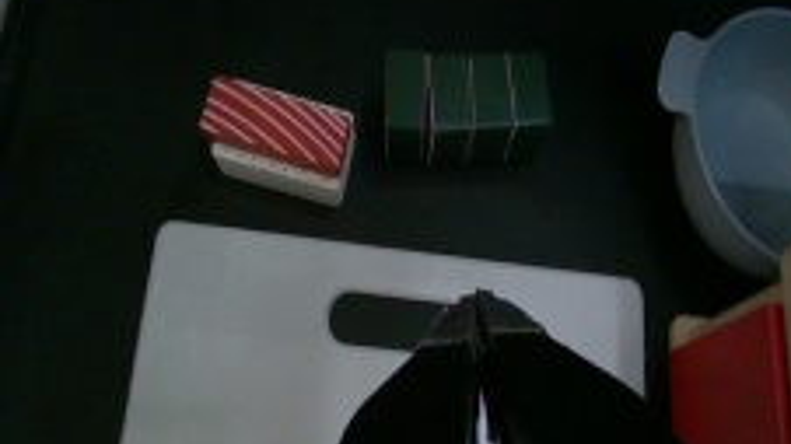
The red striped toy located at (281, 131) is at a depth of 0.30 meters.
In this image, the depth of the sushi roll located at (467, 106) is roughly 0.31 meters.
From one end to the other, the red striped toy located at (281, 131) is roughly 0.09 meters.
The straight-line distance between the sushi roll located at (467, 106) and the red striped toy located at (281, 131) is 0.10 meters.
